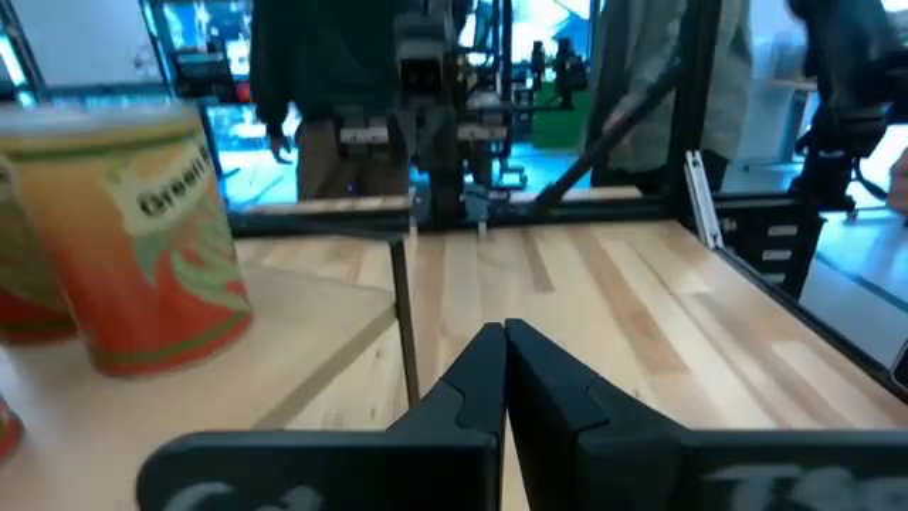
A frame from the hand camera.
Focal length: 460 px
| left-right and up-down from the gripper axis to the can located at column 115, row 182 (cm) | left: 13 and up: 3 |
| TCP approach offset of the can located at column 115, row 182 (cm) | 6 |
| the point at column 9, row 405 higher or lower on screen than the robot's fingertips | lower |
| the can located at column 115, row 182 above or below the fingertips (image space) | above |
